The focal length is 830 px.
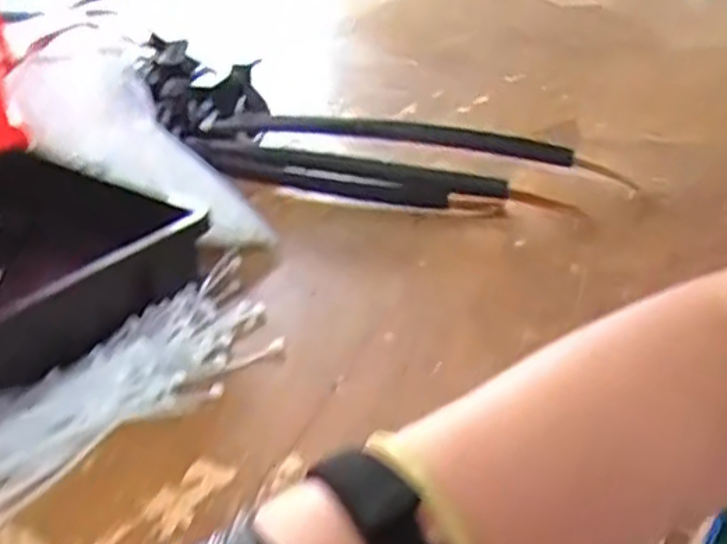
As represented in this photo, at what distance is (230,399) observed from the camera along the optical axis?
1.655ft

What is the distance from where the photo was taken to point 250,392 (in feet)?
1.69

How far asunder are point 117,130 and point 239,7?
1149mm

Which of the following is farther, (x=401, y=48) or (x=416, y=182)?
(x=401, y=48)

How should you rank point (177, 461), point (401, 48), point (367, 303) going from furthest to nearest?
1. point (401, 48)
2. point (367, 303)
3. point (177, 461)

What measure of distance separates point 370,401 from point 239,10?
137.0cm

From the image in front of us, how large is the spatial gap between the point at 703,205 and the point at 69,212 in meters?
0.52

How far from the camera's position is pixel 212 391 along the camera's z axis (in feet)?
1.66

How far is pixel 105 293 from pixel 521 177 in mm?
341

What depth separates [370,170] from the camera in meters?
0.70

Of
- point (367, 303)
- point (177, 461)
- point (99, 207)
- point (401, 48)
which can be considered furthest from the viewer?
point (401, 48)

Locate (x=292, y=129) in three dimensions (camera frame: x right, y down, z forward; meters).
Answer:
(-0.062, -0.125, 0.727)

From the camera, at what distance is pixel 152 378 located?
51.4cm

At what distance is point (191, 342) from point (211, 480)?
113 mm

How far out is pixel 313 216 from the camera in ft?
2.32

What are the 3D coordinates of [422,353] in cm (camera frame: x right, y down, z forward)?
(3.8, 5.3, 53.5)

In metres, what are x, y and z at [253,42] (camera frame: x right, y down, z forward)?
(-0.232, -0.483, 1.746)

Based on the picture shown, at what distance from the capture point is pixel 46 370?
0.51 m

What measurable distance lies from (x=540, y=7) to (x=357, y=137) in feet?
2.43

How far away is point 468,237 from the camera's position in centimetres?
66.1

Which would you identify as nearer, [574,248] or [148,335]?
[148,335]

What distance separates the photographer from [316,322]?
22.33 inches
